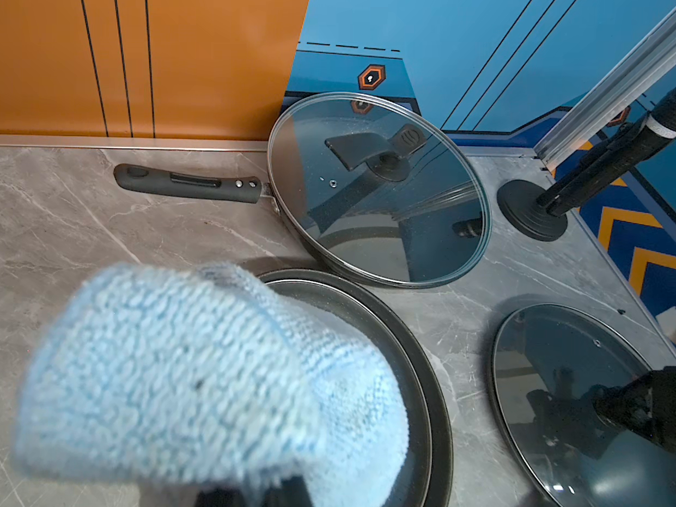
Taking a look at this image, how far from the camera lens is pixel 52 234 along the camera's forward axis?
0.388m

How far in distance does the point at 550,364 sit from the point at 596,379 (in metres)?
0.063

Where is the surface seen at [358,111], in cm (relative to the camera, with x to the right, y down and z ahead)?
(2.7, -21.5, 59.3)

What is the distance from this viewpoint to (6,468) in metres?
0.285

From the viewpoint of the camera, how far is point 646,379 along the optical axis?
0.466m

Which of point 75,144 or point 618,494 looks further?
point 618,494

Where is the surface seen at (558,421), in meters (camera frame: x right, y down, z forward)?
(0.249, 0.182, 0.521)

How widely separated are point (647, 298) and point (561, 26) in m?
0.454

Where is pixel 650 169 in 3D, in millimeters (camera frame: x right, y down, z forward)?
(508, -139, 744)

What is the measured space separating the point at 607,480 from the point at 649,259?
408 millimetres

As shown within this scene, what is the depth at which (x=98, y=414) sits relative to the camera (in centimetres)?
6.2

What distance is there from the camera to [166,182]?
1.171 feet

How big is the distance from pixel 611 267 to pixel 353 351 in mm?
753

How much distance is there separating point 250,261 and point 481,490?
34.5 centimetres

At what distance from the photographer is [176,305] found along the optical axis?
71mm

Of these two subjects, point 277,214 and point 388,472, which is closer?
point 388,472

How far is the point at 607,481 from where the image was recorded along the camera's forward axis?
0.506 meters

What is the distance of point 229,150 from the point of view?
55.5 cm

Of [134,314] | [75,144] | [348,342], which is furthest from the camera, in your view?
[75,144]

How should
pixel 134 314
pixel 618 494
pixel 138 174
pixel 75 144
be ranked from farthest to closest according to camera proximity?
pixel 618 494
pixel 75 144
pixel 138 174
pixel 134 314

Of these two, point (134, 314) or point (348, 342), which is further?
point (348, 342)

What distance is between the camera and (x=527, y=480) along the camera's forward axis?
48.1cm

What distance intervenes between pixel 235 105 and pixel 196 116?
65mm
